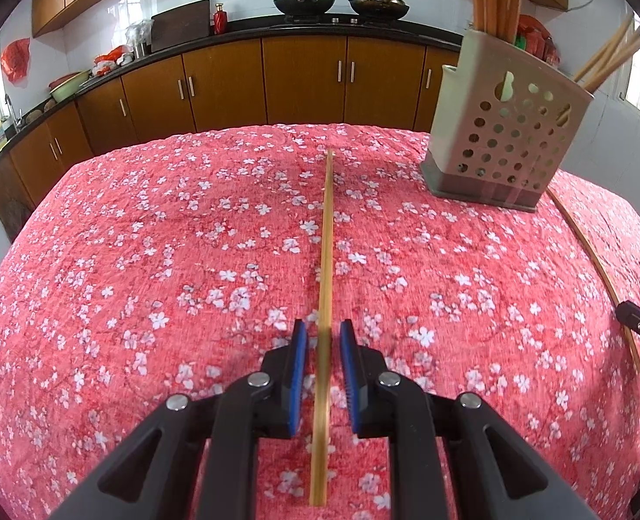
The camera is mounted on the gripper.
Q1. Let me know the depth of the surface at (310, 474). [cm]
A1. 8.2 centimetres

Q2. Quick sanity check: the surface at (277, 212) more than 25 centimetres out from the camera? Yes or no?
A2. no

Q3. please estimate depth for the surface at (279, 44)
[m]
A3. 0.850 metres

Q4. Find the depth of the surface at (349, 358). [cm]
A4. 8.8 centimetres

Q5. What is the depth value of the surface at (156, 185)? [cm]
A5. 20.9 centimetres

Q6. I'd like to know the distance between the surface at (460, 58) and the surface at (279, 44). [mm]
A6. 1101 millimetres

